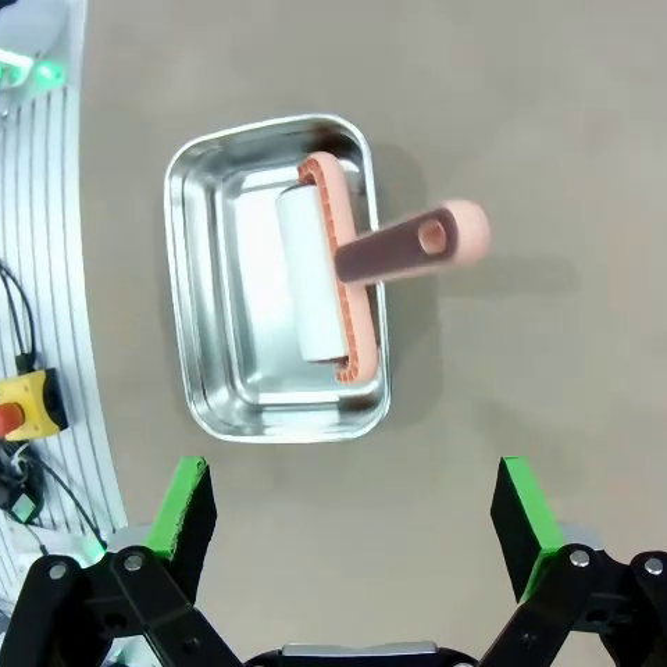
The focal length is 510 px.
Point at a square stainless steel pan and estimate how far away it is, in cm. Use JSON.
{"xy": [253, 389], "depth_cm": 34.2}
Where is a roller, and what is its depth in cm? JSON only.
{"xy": [330, 264], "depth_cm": 27.9}
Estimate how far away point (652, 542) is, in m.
0.32
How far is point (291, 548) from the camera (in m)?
0.36
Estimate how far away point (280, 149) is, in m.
0.30
